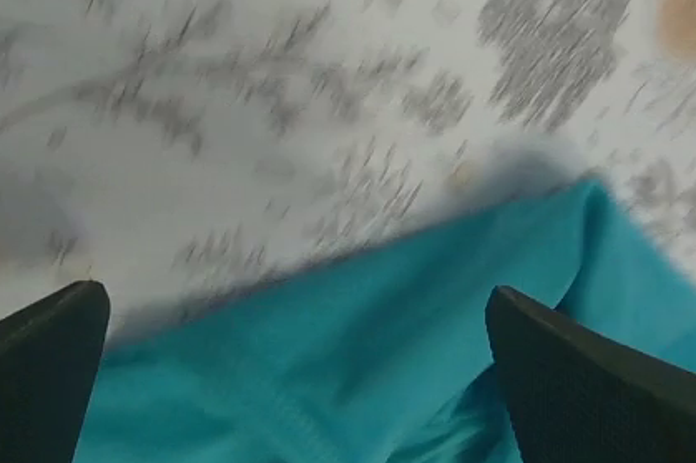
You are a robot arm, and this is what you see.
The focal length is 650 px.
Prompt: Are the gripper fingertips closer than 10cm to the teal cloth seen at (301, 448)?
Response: yes

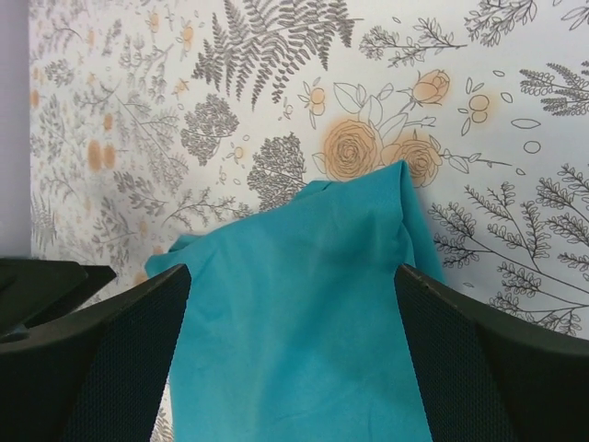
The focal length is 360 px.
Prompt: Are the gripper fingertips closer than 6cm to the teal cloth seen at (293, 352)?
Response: no

